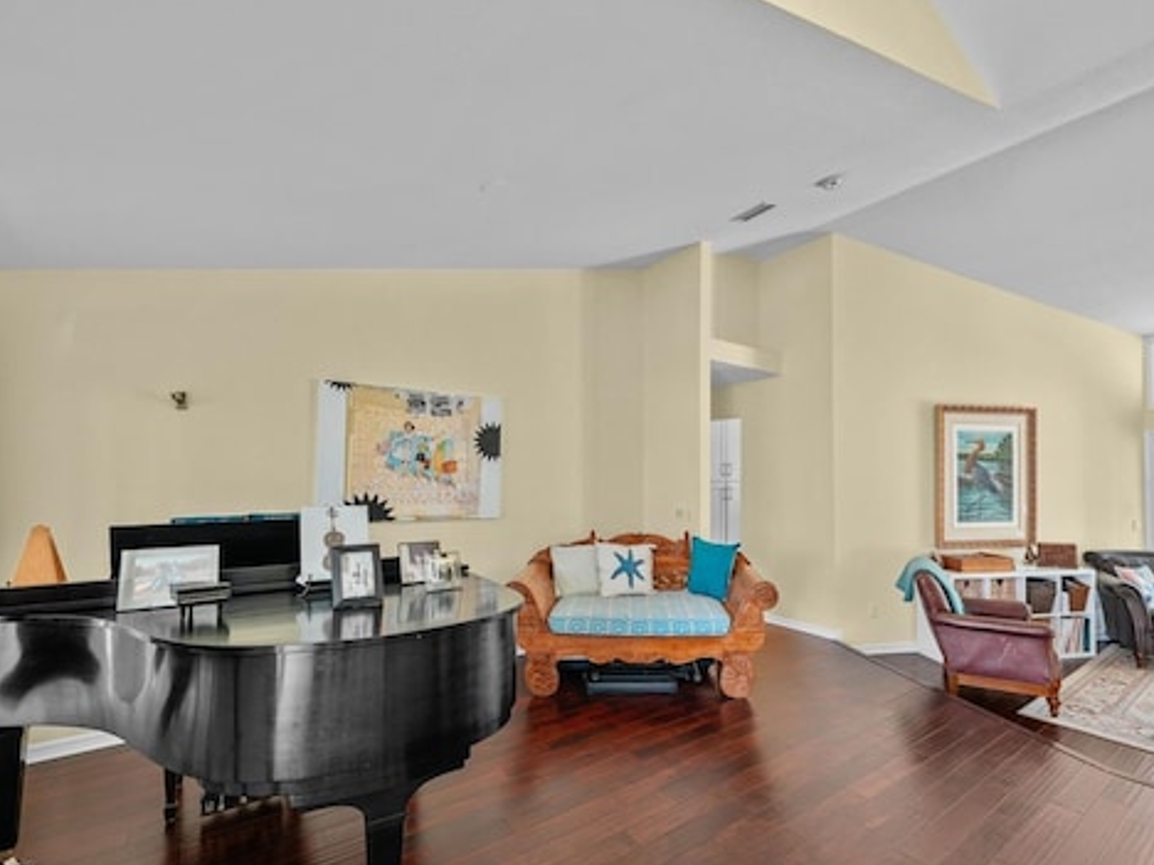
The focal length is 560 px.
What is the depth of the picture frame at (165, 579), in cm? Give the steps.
Edges: (117, 581), (220, 573)
True size: about 35.6 cm
Size in the image = sqrt((220 - 117)^2 + (581 - 573)^2) = 103 px
Distance = focal length * true size / size in the image = 560 * 35.6 / 103 = 193.6 cm
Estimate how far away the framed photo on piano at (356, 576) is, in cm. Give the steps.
Edges: (356, 544), (356, 608)
True size: about 23.4 cm
Size in the image = 608 - 544 = 64 px
Distance = focal length * true size / size in the image = 560 * 23.4 / 64 = 204.8 cm
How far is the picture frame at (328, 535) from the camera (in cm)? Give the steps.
Edges: (324, 505), (324, 582)
True size: about 32.0 cm
Size in the image = 582 - 505 = 77 px
Distance = focal length * true size / size in the image = 560 * 32.0 / 77 = 232.7 cm
